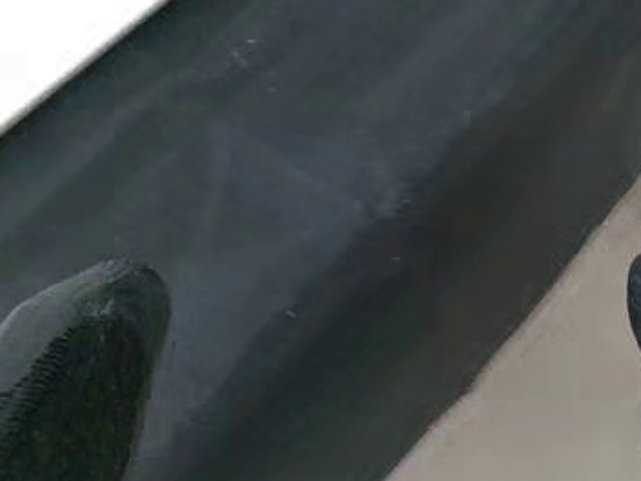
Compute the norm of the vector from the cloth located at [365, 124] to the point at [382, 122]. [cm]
around 0.4cm
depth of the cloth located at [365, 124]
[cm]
around 20.0cm
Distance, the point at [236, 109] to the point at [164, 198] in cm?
around 3.3cm
